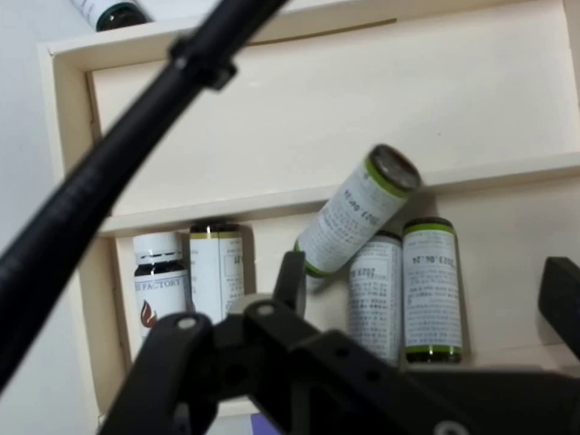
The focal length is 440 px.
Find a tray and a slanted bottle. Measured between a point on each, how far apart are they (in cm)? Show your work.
Tray: at (377, 103), depth ≈ 22.2 cm
Slanted bottle: at (358, 211), depth ≈ 18.4 cm
Offset in the image plane ≈ 5.6 cm
Depth offset = 22.2 - 18.4 = 3.8 cm
Total distance = sqrt(offset in the image plane^2 + depth offset^2) = sqrt(5.6^2 + 3.8^2) = 6.8 cm
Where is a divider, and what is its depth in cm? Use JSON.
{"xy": [528, 171], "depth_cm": 20.0}
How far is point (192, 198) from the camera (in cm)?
22.6
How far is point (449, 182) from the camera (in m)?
0.204
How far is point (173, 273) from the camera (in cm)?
20.4
